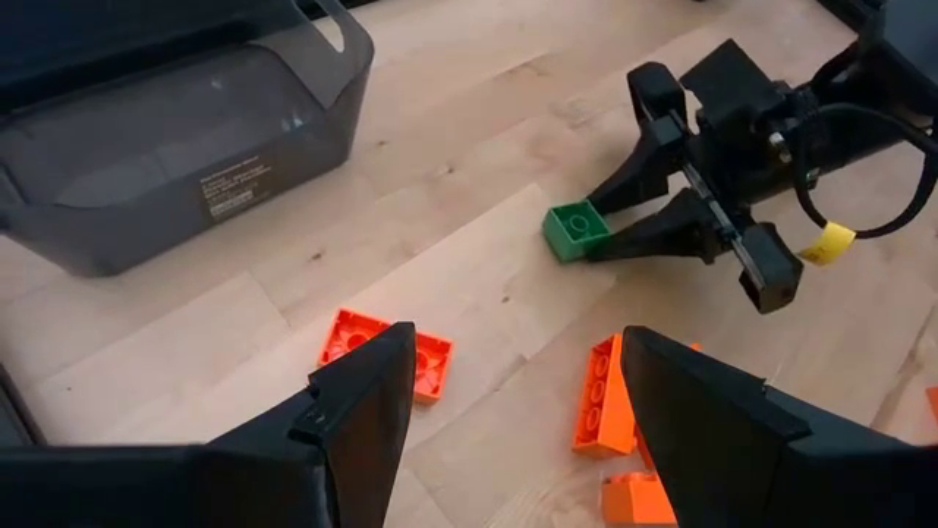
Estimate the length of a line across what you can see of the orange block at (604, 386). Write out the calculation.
Actual span ≈ 6.7 cm
Edge pixels: (604, 342), (604, 456)
Span in pixels = 456 − 342 = 114 px
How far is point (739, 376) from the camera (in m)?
0.077
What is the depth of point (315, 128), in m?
0.266
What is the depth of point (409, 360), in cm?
9.6
